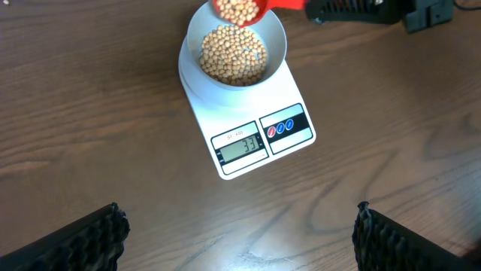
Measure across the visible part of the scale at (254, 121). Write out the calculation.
Real size ≈ 15.1 cm
Edge pixels: (195, 113), (290, 73)
Size in pixels = √((290 - 195)² + (113 - 73)²) = 103 px
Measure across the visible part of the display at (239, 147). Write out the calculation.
Real size ≈ 5.1 cm
Edge pixels: (222, 155), (256, 141)
Size in pixels = √((256 - 222)² + (155 - 141)²) = 37 px
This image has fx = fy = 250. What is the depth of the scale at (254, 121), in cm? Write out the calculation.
Depth = focal length · real size / size in pixels = 250 · 15.1 / 103 = 36.7 cm
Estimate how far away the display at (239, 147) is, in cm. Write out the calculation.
Depth = focal length · real size / size in pixels = 250 · 5.1 / 37 = 34.5 cm
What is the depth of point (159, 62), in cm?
35.7
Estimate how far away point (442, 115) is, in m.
0.41
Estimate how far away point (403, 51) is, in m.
0.42
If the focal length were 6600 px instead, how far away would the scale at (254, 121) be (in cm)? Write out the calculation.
Depth = focal length · real size / size in pixels = 6600 · 15.1 / 103 = 967.6 cm
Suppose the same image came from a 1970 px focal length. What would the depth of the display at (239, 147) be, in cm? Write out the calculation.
Depth = focal length · real size / size in pixels = 1970 · 5.1 / 37 = 271.5 cm
